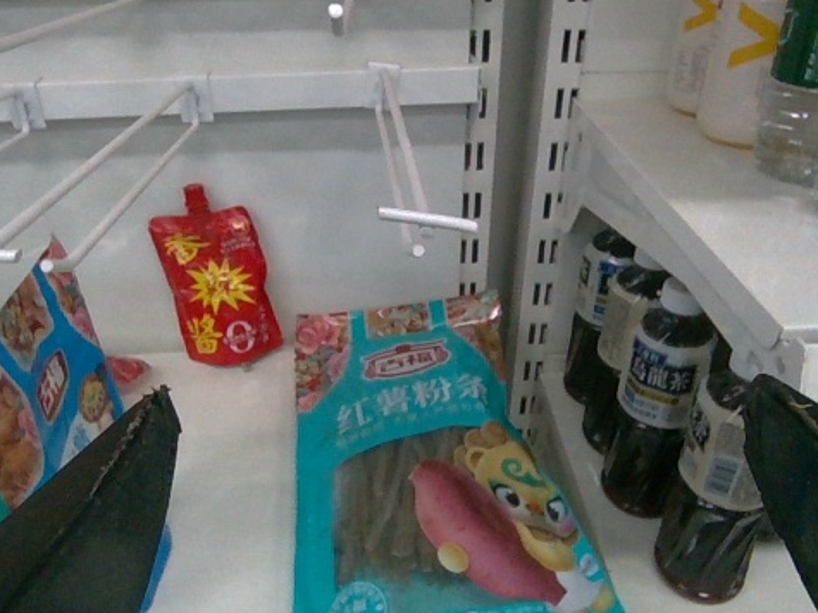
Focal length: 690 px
Is the teal noodle packet at 441,551 at a distance of less than 22 cm from the tips of the gripper fingers? Answer: nope
